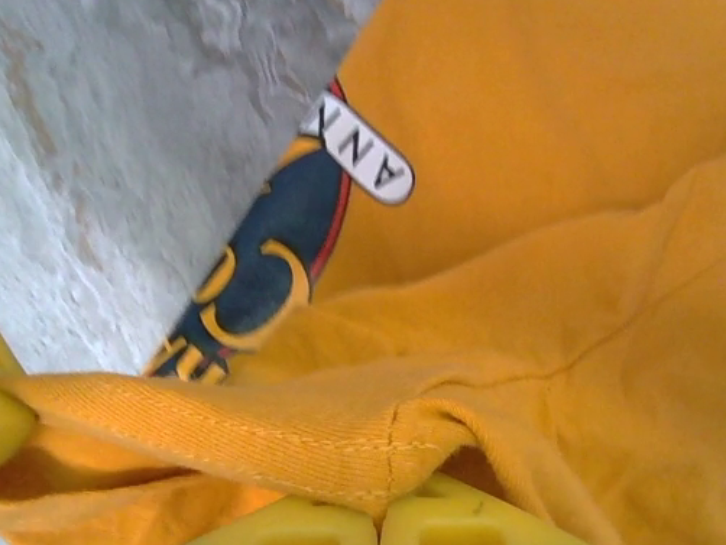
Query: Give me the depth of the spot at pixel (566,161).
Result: About 21.1 centimetres.
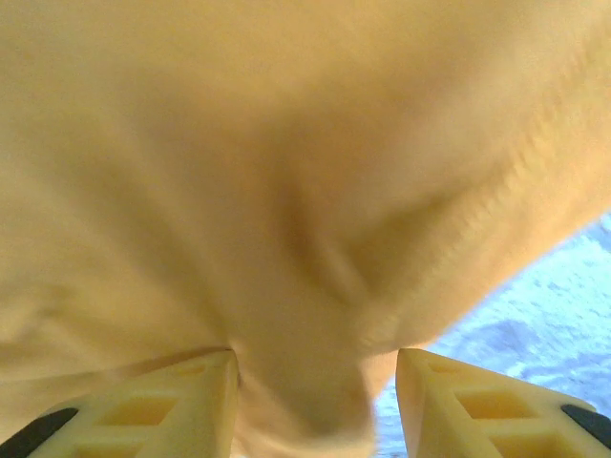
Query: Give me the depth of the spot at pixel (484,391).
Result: About 7.0 centimetres.
